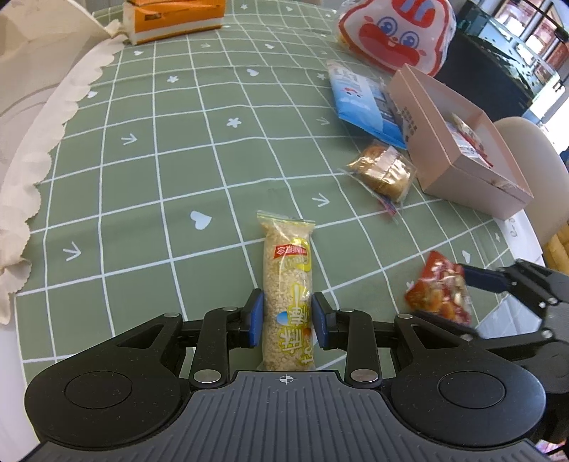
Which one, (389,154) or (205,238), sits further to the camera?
(389,154)

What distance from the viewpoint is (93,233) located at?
0.154m

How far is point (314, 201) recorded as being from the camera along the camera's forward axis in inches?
8.44

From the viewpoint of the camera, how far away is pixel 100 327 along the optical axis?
0.427 feet

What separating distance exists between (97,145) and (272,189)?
165 mm

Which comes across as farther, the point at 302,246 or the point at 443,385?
the point at 302,246

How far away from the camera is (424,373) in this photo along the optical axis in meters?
0.057

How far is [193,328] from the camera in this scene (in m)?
0.090

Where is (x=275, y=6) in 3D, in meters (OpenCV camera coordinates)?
(-0.020, -0.481, 0.406)

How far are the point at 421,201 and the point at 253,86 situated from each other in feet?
0.742

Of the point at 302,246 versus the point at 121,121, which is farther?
the point at 121,121

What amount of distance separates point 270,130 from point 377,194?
0.387 feet

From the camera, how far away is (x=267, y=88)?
0.276 metres

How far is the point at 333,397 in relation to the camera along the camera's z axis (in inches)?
2.10

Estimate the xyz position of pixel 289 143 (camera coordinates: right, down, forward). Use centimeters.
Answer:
(0.4, -8.6, 23.9)

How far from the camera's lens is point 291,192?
213mm

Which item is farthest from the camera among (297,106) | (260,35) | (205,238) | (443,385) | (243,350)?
(260,35)

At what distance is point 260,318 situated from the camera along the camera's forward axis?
122mm

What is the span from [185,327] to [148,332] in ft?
0.049

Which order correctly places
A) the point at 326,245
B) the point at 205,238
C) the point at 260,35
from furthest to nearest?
the point at 260,35 → the point at 326,245 → the point at 205,238

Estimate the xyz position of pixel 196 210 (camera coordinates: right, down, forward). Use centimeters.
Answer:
(-6.4, -1.8, 18.4)

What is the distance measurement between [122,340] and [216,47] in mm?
385

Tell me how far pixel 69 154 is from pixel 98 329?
159mm
